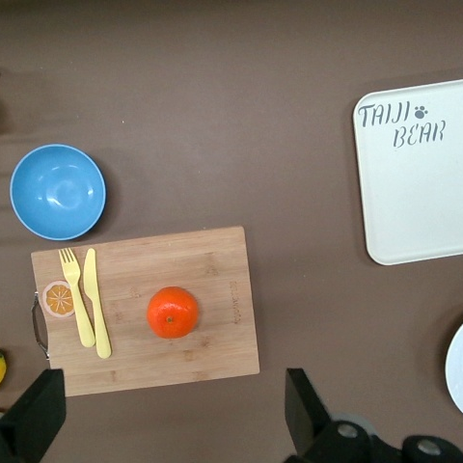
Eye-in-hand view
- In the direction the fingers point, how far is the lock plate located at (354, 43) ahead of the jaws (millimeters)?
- no lock plate in view
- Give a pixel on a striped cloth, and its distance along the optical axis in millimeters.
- not in the image
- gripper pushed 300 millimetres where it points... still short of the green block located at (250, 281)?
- not in this picture
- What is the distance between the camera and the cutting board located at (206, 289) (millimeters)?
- about 579 millimetres
